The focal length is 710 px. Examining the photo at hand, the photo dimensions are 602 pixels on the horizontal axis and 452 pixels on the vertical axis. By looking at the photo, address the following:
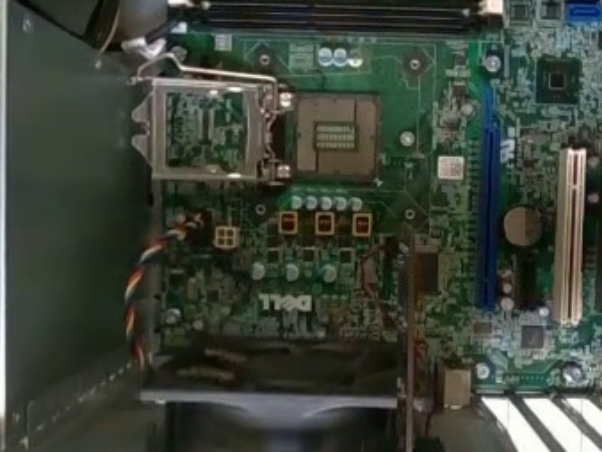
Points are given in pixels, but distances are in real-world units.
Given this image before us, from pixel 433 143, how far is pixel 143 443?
0.198m

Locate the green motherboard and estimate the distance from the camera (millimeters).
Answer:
(373, 255), 351 millimeters

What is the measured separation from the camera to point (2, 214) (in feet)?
0.724

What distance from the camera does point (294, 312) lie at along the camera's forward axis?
356mm

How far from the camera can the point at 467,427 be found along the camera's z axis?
0.281 m

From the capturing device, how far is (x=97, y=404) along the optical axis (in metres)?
0.289

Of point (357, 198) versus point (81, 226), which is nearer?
point (81, 226)

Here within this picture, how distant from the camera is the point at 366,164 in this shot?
1.142 feet

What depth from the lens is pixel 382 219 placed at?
1.152 feet

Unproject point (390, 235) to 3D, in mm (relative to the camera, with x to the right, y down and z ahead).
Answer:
(45, 5, 350)

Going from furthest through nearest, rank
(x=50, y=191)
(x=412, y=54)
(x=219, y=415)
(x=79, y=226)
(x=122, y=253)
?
(x=412, y=54)
(x=122, y=253)
(x=79, y=226)
(x=50, y=191)
(x=219, y=415)

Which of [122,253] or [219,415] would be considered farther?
[122,253]

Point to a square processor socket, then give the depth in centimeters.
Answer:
(337, 137), 35.1 centimeters

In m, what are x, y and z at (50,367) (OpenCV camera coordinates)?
(-0.087, 0.050, 0.251)

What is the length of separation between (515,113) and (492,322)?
0.106 m

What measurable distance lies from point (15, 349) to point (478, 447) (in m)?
0.160

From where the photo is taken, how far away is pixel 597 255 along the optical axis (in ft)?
1.117

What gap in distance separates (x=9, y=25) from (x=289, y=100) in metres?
0.155

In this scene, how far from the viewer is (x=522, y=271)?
0.344m
